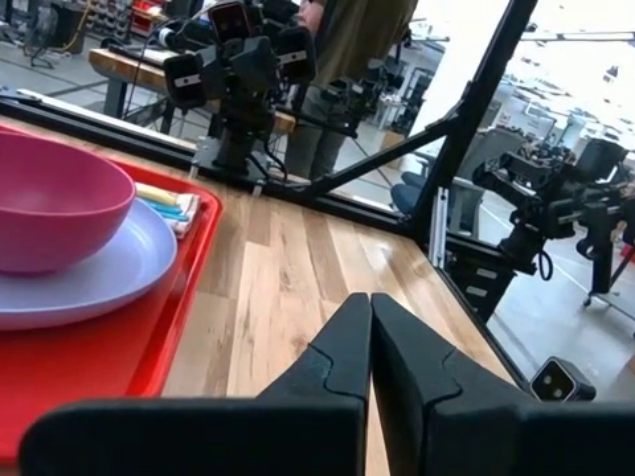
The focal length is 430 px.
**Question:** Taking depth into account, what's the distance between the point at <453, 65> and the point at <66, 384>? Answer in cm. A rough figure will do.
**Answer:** About 461 cm.

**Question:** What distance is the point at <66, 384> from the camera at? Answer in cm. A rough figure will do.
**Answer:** It's roughly 27 cm from the lens.

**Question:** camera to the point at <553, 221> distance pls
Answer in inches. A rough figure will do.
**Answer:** Estimated at 32 in.

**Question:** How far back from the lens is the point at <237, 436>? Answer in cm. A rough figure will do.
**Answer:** Roughly 3 cm.

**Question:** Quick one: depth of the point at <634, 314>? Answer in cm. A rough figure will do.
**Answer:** Roughly 354 cm from the viewpoint.

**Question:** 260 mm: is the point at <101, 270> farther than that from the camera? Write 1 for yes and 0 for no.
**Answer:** 1

